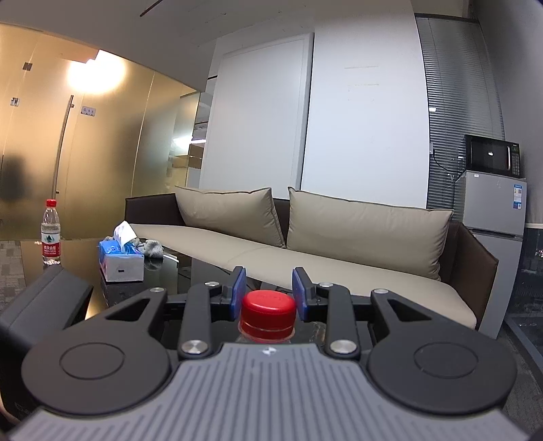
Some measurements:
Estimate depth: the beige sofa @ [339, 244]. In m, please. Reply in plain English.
I'd estimate 1.36 m.
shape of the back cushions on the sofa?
Roughly rectangular
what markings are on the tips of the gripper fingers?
The fingertips are marked in red and blue.
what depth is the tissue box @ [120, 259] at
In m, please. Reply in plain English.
Its depth is about 0.53 m.
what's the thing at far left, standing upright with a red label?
A plastic drink bottle
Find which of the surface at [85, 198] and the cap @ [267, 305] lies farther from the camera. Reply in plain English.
That would be the surface at [85, 198].
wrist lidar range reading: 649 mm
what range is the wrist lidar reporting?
The wrist lidar reports 649 mm.
